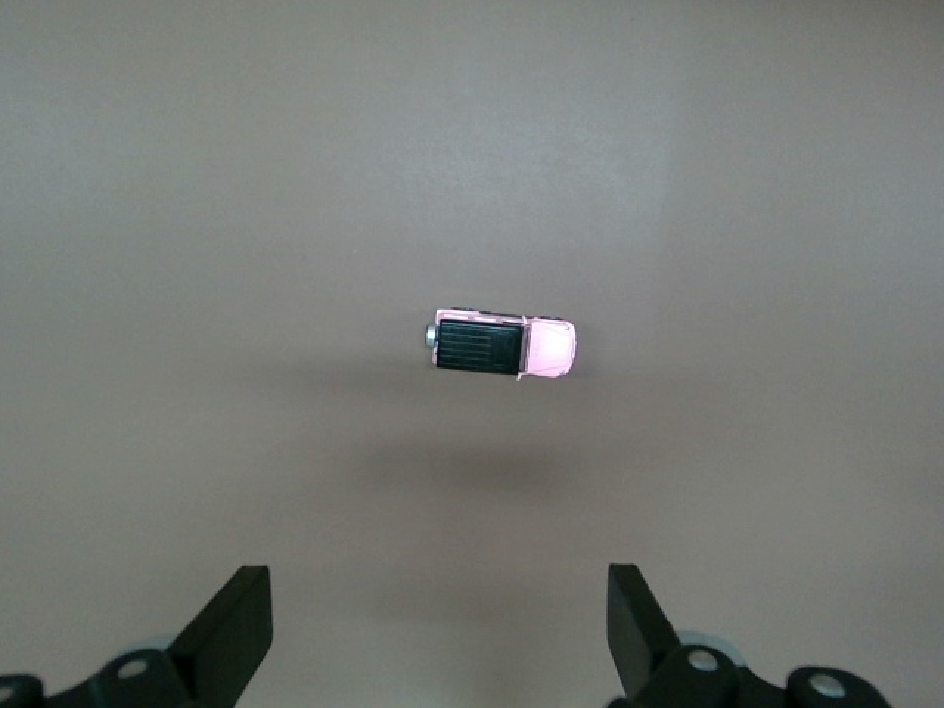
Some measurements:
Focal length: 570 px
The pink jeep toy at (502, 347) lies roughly 33 centimetres from the fingertips.
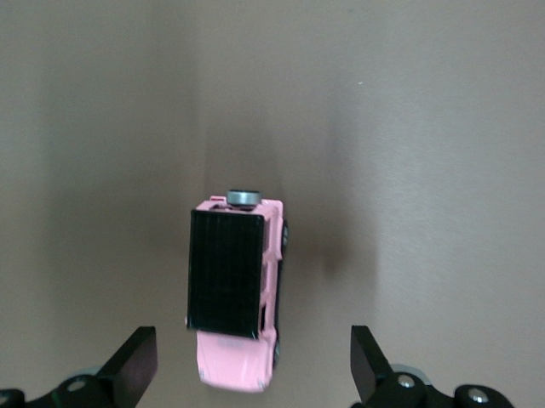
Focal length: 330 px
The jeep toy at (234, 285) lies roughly 3 centimetres from the fingertips.
